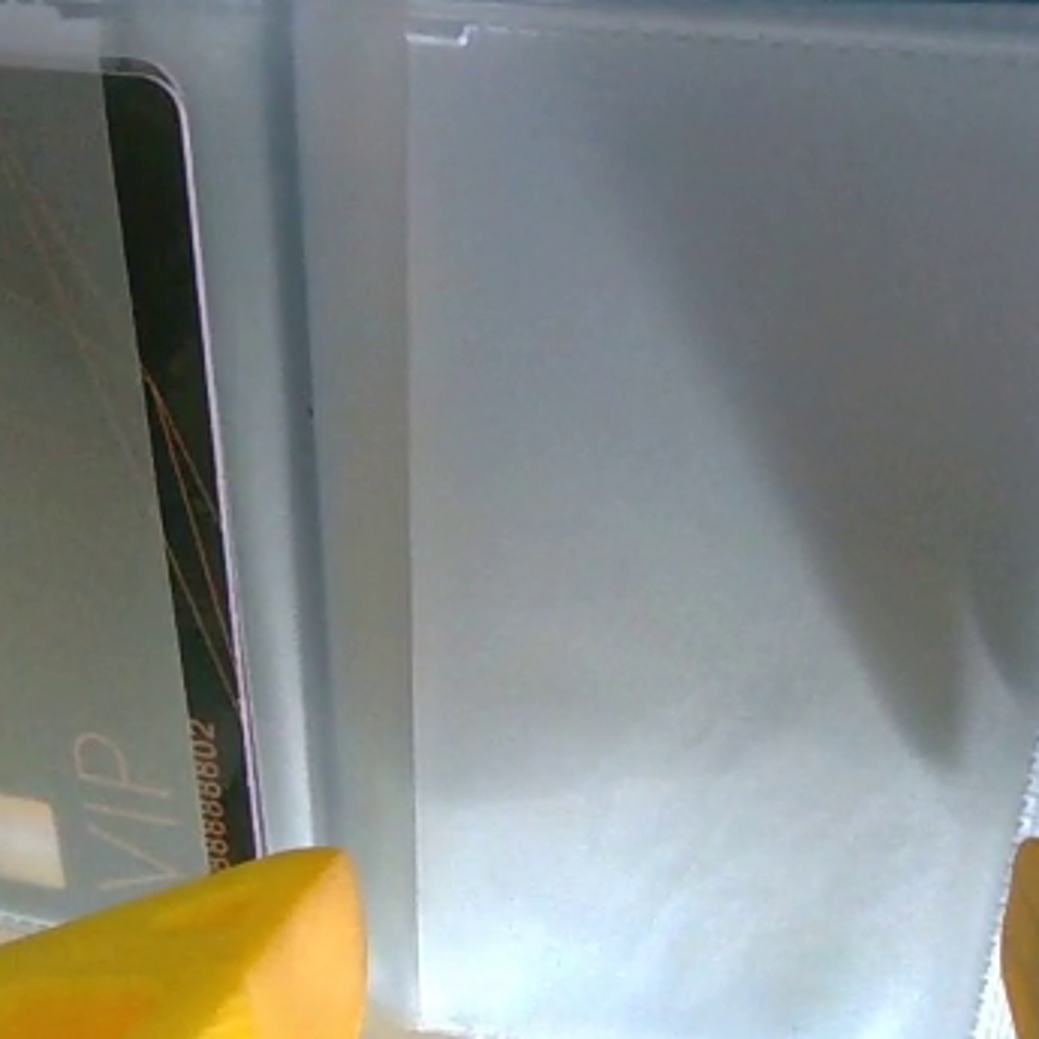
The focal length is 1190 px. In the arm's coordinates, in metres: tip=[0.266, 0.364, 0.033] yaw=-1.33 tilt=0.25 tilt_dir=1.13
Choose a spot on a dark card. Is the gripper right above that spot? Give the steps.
Dark card: pixel (164, 642)
Going straight down, the gripper lands at: (702, 833)
Gap right in the image ≈ -0.049 m
Gap up in the image ≈ 0.015 m
Image right, in the arm's axes = (cos(yaw), sin(yaw)) = (cos(-1.33), sin(-1.33)) = (0.238, -0.971)
Image up, in the arm's axes = (-sin(yaw), cos(yaw)) = (0.971, 0.238)
Move = gap right · image right + gap up · image up = -0.049 · (0.238, -0.971) + 0.015 · (0.971, 0.238) = (0.003, 0.051) m
Target = tip + move = (0.266, 0.364) + (0.003, 0.051) = (0.269, 0.415) m
Distance to move = √(0.003² + 0.051²) = 0.051 m
Lined up (within 0.02 m)? 0.051 ≥ 0.02, so no
